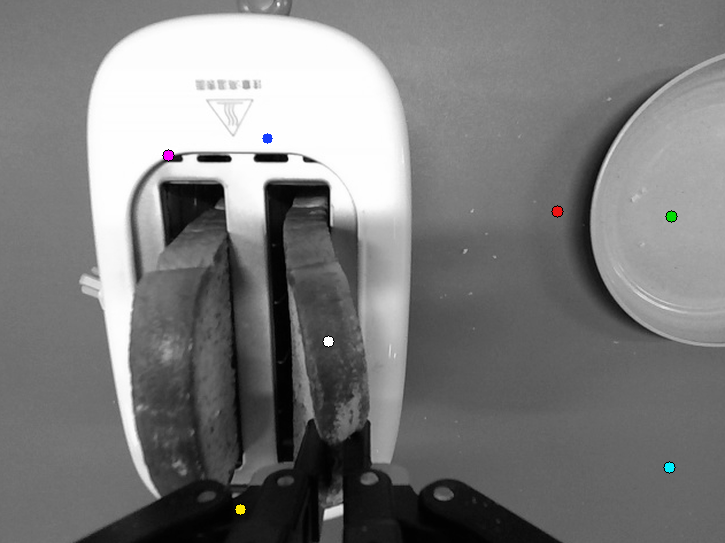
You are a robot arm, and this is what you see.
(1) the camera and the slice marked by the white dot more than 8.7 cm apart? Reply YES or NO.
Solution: YES.
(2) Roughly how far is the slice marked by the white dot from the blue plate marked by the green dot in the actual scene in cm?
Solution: Roughly 30 cm in a straight line.
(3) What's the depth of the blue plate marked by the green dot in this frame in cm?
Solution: Depth: 31 cm.
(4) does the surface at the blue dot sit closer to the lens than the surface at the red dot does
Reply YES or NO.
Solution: YES.
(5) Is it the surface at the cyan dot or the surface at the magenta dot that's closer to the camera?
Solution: The surface at the magenta dot is closer.
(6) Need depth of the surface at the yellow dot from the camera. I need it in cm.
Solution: Around 11 cm.
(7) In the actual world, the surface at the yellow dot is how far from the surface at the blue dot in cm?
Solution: That's roughly 12 cm.
